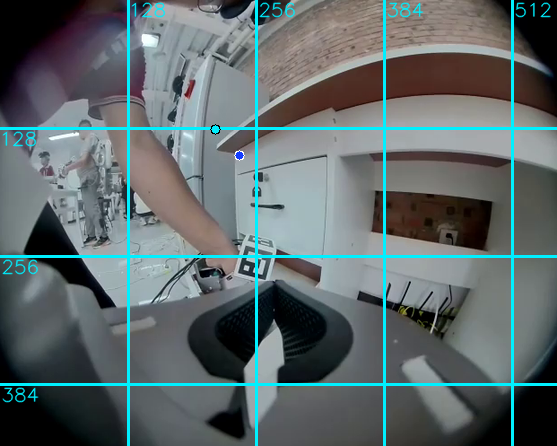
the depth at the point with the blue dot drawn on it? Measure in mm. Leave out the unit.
383

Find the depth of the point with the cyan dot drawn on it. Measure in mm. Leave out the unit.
638

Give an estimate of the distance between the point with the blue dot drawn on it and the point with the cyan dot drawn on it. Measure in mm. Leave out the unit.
487

